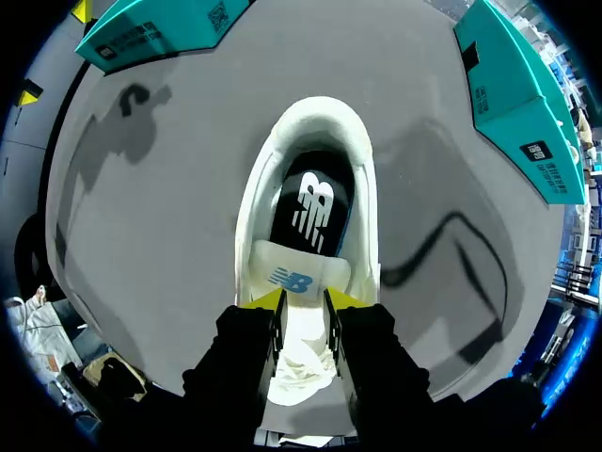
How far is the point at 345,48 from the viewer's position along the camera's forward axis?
0.19 metres

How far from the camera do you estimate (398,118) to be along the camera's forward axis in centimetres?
19.5

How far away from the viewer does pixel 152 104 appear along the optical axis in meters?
0.19

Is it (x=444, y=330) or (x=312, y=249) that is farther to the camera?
(x=444, y=330)

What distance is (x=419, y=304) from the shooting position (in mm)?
199

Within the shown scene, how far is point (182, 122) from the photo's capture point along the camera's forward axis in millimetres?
194

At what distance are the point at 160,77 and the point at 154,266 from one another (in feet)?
0.94

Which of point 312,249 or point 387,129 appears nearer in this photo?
point 312,249

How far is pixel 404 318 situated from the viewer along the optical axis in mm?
200

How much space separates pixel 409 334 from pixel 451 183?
0.20m

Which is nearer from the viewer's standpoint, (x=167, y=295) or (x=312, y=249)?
(x=312, y=249)

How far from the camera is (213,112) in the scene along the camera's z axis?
194mm

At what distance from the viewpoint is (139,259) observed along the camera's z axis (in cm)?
19.9

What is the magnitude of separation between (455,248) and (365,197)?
0.19m

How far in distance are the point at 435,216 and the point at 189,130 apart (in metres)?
0.31

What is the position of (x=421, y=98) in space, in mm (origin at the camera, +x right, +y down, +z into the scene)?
(152, -154, 193)

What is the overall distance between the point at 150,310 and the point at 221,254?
16.5cm

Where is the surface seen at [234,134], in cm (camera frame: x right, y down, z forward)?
(-7.7, -9.0, 19.5)

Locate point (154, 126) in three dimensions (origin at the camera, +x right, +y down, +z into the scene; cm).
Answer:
(-20.6, -12.3, 19.4)

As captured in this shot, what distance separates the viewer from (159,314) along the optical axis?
7.88 inches

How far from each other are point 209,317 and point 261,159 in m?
0.20
